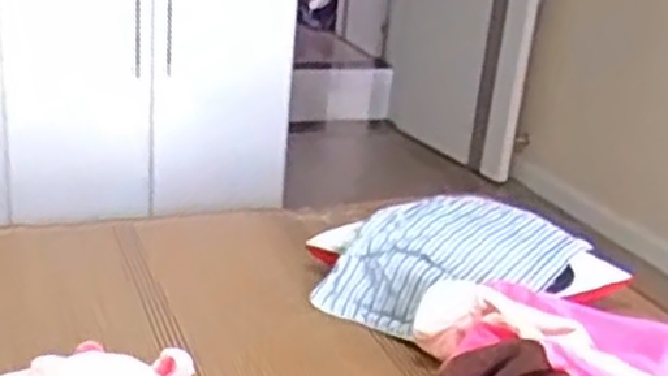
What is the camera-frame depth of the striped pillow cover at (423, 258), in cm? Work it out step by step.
Opposite edges: (315, 308), (551, 222)
Actual size across the view ≈ 40.4 cm
Apparent size = √((551 - 315)² + (308 - 222)²) = 251 px
Focal length ≈ 980 px
Depth = focal length · actual size / apparent size = 980 · 40.4 / 251 = 157.7 cm
